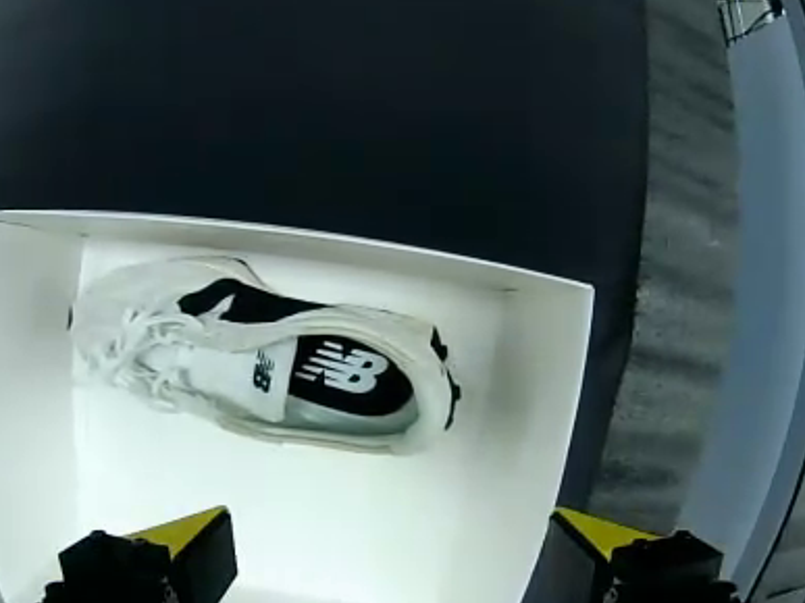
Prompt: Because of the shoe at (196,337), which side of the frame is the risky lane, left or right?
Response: Left

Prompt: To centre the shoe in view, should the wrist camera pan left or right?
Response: Left

